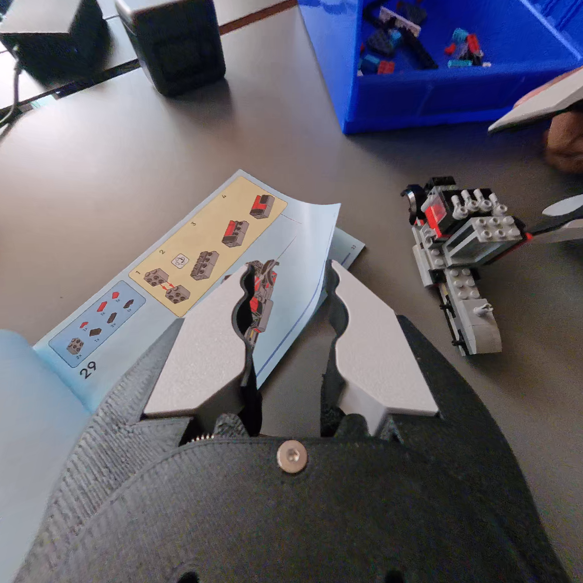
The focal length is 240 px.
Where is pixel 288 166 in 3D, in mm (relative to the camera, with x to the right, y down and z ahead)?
(-3, -111, 217)

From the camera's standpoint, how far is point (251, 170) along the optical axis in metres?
0.21

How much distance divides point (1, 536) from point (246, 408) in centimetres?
10.0

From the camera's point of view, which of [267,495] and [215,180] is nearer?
[267,495]

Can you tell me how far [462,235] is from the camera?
5.89 inches

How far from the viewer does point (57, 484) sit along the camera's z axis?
100 mm

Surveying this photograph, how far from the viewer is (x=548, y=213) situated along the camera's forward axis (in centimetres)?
18.4

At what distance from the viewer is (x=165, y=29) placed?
0.21 m

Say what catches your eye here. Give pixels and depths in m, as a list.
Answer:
- open instruction booklet (220, 240): 0.186 m
- blue bin (410, 91): 0.188 m

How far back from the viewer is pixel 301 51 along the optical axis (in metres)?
0.28

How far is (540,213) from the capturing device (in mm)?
204

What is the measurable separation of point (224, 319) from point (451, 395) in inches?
2.96

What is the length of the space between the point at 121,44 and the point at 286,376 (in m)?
0.41

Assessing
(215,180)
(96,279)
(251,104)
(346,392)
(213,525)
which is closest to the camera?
(213,525)

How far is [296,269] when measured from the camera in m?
0.18

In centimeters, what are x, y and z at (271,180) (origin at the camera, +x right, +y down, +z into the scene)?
(-1.7, -9.5, 21.0)

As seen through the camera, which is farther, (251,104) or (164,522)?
(251,104)

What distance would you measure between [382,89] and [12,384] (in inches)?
11.39
